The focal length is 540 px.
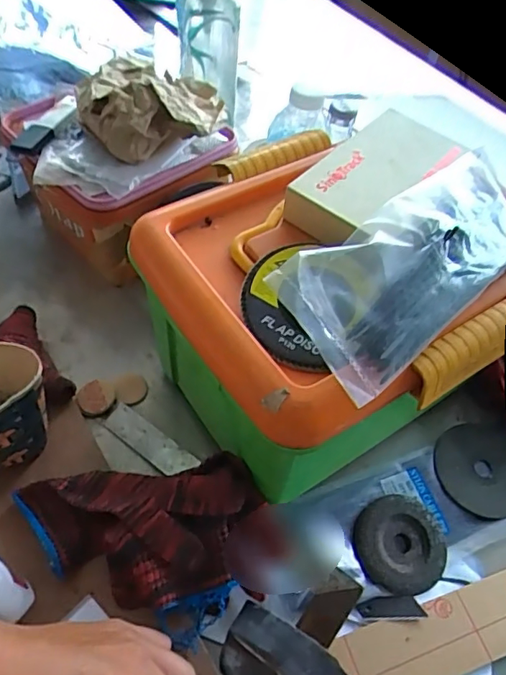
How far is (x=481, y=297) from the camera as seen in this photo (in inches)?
14.19

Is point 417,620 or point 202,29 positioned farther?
point 202,29

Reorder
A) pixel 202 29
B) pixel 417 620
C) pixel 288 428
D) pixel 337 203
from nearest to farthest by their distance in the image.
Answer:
pixel 288 428 → pixel 337 203 → pixel 417 620 → pixel 202 29

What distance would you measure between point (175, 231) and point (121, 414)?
195 millimetres

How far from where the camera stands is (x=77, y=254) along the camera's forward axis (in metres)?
0.605

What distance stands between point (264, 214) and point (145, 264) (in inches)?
3.92

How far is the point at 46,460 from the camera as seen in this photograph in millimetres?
455

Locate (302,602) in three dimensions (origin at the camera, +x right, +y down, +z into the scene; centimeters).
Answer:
(3.7, 19.6, 40.1)

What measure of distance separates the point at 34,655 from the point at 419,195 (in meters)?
0.374

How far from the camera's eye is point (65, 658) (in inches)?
12.38

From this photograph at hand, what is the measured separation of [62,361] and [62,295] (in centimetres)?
8.8

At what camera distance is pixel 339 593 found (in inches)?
15.75

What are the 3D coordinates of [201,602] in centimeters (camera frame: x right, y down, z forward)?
(-3.7, 19.0, 38.9)

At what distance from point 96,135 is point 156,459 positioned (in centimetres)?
30.7

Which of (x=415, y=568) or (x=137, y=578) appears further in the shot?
(x=415, y=568)

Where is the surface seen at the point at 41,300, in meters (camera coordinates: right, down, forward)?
(-0.226, -0.039, 0.577)

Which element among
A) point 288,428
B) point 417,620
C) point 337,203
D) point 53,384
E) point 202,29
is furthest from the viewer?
point 202,29

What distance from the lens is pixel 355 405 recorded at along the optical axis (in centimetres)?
30.4

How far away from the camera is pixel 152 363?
0.540m

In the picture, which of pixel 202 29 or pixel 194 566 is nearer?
pixel 194 566

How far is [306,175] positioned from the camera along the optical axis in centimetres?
38.3

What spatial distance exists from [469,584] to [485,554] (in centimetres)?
3.3

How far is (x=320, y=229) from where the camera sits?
1.250 ft
